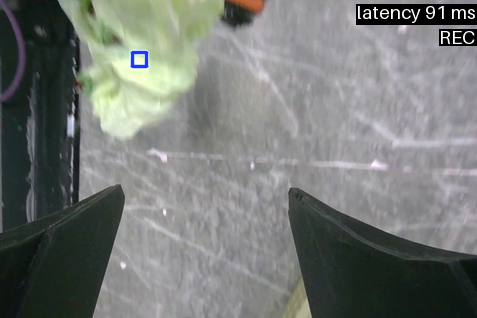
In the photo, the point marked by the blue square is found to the left of the gripper.
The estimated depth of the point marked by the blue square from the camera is nineteen centimetres.
